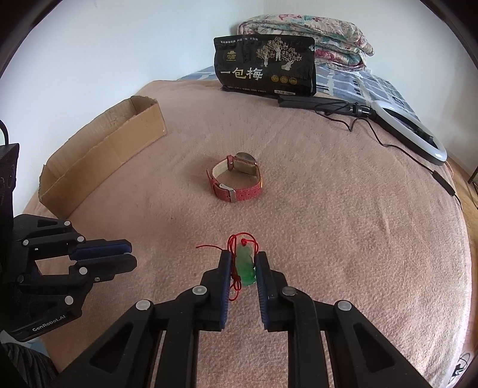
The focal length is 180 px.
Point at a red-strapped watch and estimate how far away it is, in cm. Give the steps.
Position in the image: (243, 162)
Endpoints: (211, 186), (259, 171)
Size in the image = √((259 - 211)² + (186 - 171)²) = 50 px
Actual size ≈ 5.6 cm
Depth = focal length × actual size / size in the image = 180 × 5.6 / 50 = 20.2 cm
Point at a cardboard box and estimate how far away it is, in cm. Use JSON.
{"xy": [130, 126], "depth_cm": 22.2}
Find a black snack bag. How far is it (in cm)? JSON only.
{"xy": [276, 65], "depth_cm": 29.0}
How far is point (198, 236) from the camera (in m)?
0.172
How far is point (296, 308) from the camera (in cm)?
6.7
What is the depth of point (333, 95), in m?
0.410
